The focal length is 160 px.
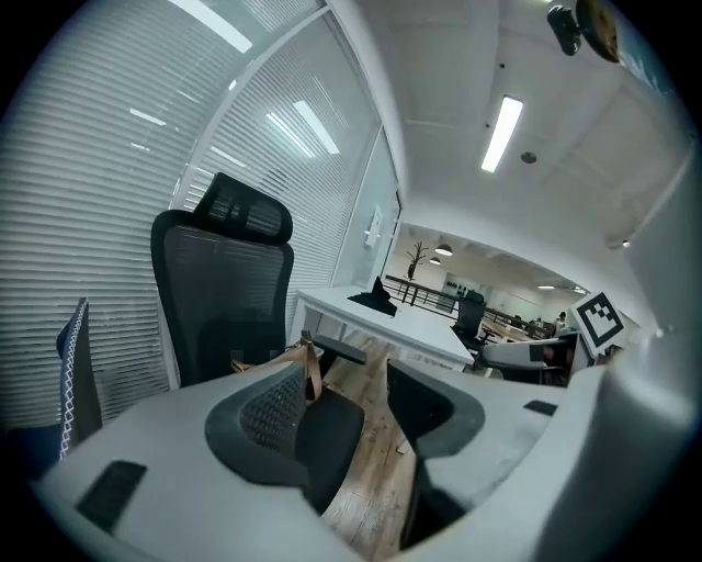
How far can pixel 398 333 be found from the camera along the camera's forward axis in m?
0.75

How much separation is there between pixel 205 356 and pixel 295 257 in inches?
25.38

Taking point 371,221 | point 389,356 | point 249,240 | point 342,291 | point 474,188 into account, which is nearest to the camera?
point 249,240

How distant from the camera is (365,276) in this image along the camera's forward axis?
2.16m

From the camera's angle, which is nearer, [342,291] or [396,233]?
[342,291]

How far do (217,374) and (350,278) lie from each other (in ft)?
4.63

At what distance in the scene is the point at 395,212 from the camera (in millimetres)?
2830

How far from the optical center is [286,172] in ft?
2.11

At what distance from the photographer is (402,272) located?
4074 mm

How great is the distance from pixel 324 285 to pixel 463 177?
3436mm

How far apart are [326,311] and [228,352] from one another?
538 millimetres

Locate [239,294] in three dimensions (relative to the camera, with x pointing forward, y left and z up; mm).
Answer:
(490, 369, -46)

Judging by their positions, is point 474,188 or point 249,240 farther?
point 474,188

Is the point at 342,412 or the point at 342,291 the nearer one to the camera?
the point at 342,412

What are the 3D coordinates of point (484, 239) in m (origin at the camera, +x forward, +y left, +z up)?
(2.668, -2.574, 0.796)

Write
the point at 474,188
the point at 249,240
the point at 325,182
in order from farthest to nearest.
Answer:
the point at 474,188 > the point at 325,182 > the point at 249,240

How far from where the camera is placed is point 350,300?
112.2 centimetres

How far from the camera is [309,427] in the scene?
0.44m

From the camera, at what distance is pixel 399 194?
251.1cm

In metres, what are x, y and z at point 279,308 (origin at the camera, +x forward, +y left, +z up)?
(0.658, 0.301, -0.118)

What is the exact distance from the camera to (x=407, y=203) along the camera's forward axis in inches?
121.27

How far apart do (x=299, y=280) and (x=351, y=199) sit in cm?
75.2

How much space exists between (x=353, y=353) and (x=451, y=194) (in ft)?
11.46
